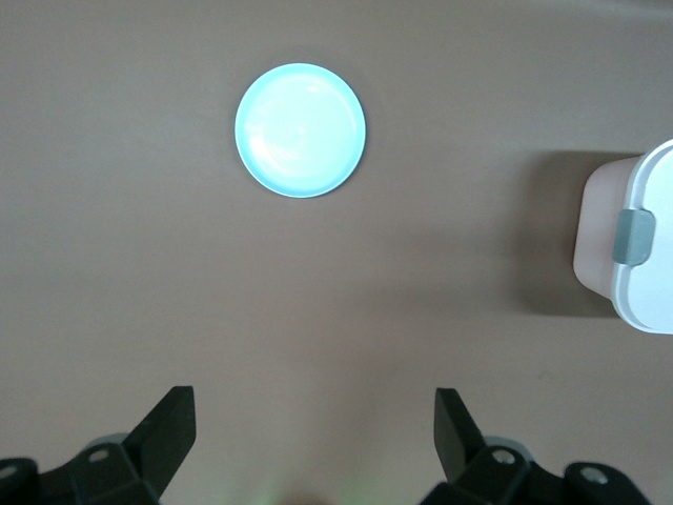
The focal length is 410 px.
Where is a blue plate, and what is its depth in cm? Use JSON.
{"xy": [300, 116], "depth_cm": 58.5}
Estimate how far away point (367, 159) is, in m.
0.605
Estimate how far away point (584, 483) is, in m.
0.093
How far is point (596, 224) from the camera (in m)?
0.563
